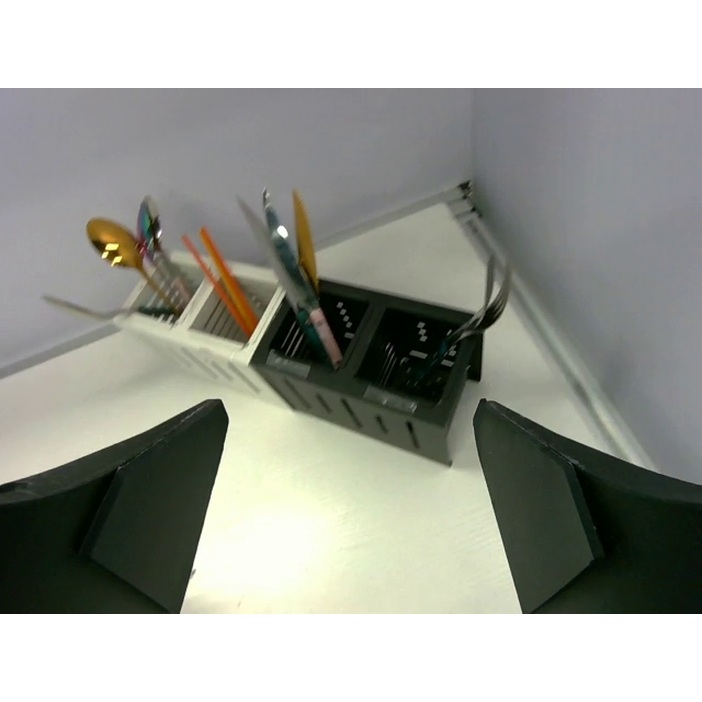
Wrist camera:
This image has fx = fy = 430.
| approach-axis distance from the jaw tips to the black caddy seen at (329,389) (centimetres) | 13.6 |
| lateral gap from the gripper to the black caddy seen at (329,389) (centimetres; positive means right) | -1.6 |
